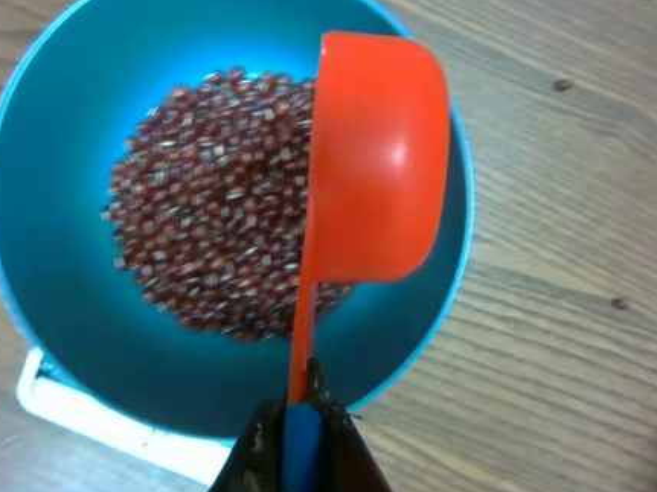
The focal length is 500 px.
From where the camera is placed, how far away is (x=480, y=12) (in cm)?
27.0

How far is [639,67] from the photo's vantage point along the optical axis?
0.276 meters

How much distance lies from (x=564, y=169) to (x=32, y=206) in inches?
10.28

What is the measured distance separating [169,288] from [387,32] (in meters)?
0.140

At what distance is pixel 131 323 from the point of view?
0.211 meters

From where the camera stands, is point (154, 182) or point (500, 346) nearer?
point (154, 182)

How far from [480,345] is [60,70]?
0.240 m

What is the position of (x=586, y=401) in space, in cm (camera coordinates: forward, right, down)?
(28.3, 14.6, 8.8)

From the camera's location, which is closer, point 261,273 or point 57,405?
point 261,273

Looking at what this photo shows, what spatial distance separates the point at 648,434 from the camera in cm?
28.5

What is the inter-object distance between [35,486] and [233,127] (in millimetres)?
230

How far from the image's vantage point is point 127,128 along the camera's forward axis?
0.710 feet

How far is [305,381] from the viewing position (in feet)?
0.291

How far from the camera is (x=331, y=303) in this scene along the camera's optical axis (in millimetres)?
226

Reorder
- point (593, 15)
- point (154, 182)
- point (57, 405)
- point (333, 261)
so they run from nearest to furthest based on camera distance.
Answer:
1. point (333, 261)
2. point (154, 182)
3. point (57, 405)
4. point (593, 15)

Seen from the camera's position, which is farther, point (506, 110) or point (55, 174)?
point (506, 110)

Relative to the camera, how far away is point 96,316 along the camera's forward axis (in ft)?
0.652

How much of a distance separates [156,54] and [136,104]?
0.026 m

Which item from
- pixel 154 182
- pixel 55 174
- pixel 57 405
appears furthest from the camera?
pixel 57 405

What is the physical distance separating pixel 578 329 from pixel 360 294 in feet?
0.458

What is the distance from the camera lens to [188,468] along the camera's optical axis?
0.850 ft

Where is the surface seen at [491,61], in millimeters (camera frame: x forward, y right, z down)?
(272, 89, -101)

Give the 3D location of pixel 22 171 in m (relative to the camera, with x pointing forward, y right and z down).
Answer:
(0.175, -0.111, -0.027)
